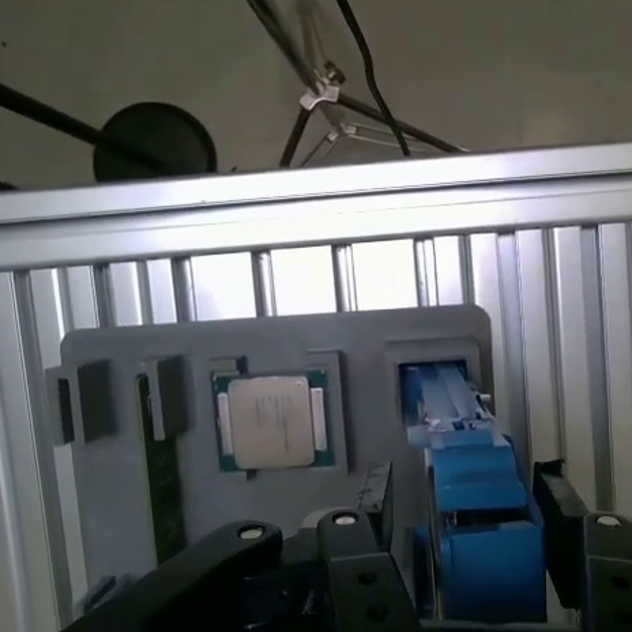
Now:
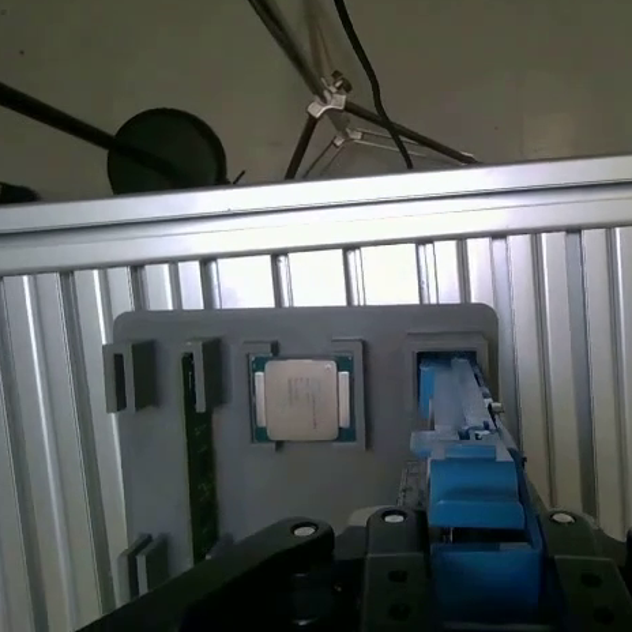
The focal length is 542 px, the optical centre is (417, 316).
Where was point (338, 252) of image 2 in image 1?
[326, 249]
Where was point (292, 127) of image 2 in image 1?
[285, 122]
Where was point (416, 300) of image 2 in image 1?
[410, 303]
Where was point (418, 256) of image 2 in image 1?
[416, 253]
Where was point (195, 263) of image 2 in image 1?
[166, 261]
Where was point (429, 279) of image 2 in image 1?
[428, 280]
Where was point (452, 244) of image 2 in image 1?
[454, 240]
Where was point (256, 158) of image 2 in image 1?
[248, 154]
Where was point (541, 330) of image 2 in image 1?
[553, 335]
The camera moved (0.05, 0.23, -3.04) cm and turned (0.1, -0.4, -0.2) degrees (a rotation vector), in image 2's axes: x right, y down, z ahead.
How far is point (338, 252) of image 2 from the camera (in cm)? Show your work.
In image 1: (326, 249)
Lens distortion: small
With the camera's turn undone = (326, 249) rotated by (-0.1, 0.4, 0.2) degrees = (330, 250)
Parallax in x = 330 - 338 = -8 px, too small to triangulate
Depth ≈ 28.8 cm
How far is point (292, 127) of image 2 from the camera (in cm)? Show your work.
In image 1: (285, 122)
Lens distortion: small
With the camera's turn undone = (285, 122) rotated by (-0.1, 0.4, 0.2) degrees = (290, 123)
Parallax in y = 123 - 127 = -4 px, too small to triangulate
Depth ≈ 105.6 cm
